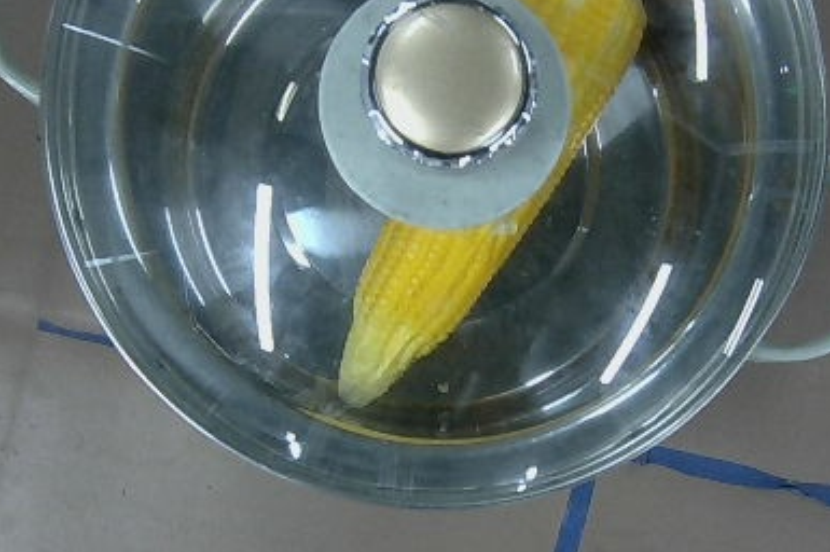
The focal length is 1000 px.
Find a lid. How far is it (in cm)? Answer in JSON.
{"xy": [399, 91], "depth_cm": 24.9}
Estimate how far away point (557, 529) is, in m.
0.45
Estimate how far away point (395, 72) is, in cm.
24.9
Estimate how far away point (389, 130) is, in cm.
25.2
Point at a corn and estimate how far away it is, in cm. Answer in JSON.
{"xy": [425, 277], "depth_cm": 33.9}
